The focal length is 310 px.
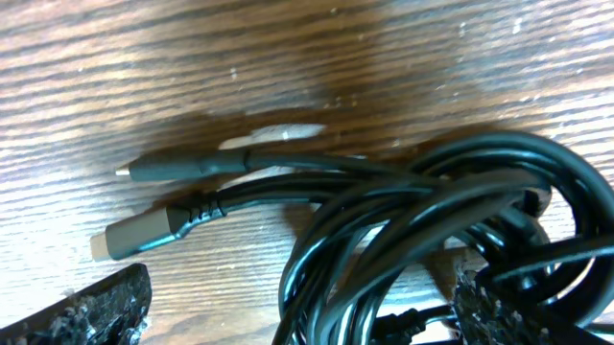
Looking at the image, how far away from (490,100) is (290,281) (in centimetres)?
8.1

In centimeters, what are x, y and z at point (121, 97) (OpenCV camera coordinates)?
(-5.4, -2.2, 9.0)

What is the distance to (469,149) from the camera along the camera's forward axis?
89mm

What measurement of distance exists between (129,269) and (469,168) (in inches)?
3.98

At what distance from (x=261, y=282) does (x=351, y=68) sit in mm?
92

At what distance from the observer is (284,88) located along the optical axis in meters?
0.086

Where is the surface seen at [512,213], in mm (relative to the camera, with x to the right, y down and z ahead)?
(59, 12, 89)

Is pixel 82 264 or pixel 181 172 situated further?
pixel 82 264

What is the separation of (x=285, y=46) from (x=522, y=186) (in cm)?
7.5

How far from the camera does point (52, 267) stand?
0.132m

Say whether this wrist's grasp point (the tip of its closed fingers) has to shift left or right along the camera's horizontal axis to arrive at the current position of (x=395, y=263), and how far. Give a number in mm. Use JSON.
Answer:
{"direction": "right", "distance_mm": 25}

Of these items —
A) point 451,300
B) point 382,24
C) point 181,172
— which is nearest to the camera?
point 382,24

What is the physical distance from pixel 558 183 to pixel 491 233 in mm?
24

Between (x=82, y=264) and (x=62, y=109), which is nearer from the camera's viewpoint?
(x=62, y=109)

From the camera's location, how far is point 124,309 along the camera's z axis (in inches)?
3.21

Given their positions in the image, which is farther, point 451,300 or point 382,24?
point 451,300

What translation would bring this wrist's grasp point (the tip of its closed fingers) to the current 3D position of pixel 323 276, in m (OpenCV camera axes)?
(0.006, 0.000, 0.007)

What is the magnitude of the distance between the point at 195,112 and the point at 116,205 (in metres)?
0.051

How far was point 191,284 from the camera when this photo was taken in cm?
13.2

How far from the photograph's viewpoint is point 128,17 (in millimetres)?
78

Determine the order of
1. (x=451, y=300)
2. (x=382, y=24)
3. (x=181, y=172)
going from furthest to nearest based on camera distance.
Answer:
(x=451, y=300)
(x=181, y=172)
(x=382, y=24)

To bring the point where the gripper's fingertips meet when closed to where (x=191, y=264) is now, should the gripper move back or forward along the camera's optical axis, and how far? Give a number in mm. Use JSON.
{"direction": "forward", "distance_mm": 31}

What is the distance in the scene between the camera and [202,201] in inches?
4.12

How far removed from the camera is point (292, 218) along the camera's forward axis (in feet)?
0.361

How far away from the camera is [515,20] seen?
0.074m

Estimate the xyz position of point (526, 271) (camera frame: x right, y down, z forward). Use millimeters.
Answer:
(64, 29, 91)

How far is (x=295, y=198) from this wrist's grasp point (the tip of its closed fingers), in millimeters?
26
